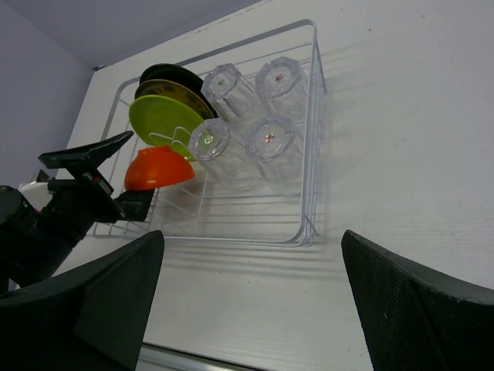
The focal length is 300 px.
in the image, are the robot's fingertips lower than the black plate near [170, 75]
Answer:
Yes.
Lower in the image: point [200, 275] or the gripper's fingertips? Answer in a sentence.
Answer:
In the image, point [200, 275] appears lower than the gripper's fingertips.
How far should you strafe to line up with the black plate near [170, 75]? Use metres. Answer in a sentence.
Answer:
I need to move sideways to line up with the black plate near [170, 75], and the move is 0.130 m to the left.
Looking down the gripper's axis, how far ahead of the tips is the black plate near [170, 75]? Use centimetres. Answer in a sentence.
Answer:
The approach depth from the fingertips to the black plate near [170, 75] is about 36.4 cm.
